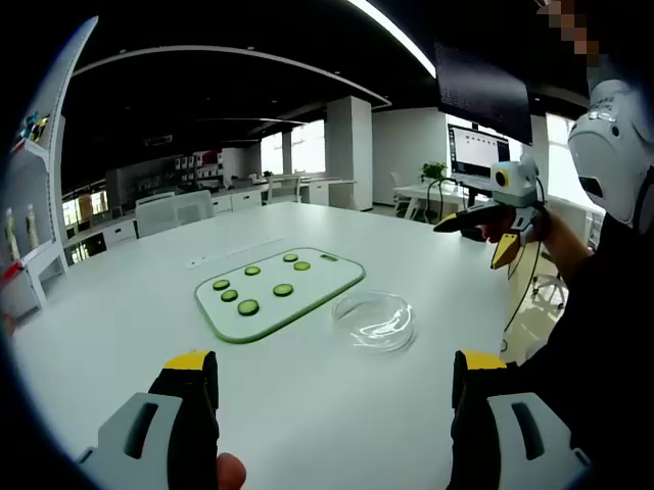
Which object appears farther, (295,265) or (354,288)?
(295,265)

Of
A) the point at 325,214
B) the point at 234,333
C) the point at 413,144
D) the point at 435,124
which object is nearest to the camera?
the point at 234,333

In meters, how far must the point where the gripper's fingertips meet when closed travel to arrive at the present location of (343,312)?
0.179

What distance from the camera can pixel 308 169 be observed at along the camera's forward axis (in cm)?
573.5

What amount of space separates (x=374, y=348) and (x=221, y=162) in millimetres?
6534

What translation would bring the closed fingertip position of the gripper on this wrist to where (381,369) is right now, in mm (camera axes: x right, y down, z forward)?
(53, 78, 78)

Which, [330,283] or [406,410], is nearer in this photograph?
[406,410]

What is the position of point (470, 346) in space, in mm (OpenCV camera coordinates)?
(170, 122, 211)

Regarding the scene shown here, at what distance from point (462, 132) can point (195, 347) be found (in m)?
1.096

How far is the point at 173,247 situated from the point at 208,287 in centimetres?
39.5

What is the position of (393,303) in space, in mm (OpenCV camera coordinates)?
(91, 83, 314)

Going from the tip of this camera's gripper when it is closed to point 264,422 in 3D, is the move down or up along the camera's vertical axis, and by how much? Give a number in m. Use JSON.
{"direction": "down", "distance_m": 0.103}

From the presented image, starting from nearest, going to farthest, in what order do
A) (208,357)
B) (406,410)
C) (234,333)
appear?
(208,357) < (406,410) < (234,333)

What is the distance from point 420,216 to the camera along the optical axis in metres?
2.264

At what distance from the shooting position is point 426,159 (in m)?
4.171

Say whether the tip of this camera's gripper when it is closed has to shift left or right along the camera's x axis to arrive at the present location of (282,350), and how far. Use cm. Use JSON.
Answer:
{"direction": "left", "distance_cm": 5.8}

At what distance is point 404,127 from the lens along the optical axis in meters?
4.274

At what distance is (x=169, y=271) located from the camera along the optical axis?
41.6 cm

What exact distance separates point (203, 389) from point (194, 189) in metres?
6.156

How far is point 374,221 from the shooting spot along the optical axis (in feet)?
2.639

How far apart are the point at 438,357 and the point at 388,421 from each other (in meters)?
0.100

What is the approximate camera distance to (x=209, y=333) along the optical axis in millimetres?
244

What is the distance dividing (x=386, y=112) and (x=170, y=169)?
5.750 meters

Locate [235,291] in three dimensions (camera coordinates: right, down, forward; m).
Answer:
(-0.165, 0.071, 0.332)

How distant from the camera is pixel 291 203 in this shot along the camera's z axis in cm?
127.2

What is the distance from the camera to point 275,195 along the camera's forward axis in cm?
301.8

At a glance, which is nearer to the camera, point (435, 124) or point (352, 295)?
point (352, 295)
